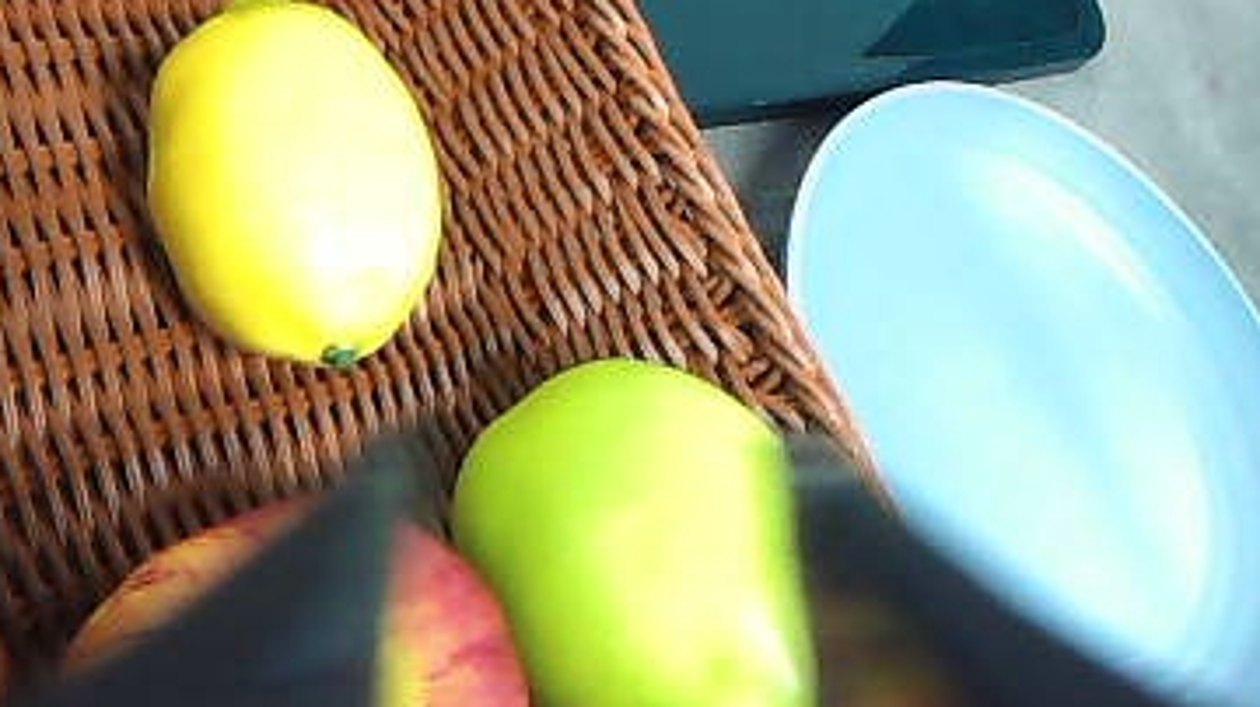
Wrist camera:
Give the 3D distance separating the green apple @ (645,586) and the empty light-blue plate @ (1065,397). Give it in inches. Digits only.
9.5
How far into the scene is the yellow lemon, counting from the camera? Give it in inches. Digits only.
11.8
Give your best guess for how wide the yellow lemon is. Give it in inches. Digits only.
2.2
